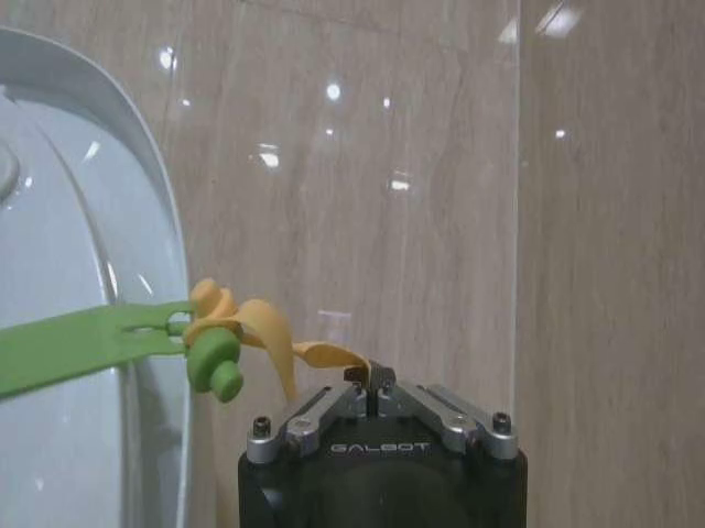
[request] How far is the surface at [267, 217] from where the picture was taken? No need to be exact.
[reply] 18 inches
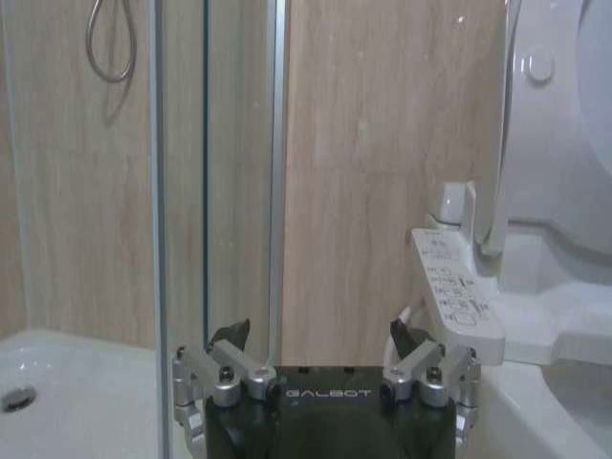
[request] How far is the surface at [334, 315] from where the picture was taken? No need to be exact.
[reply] 31 inches
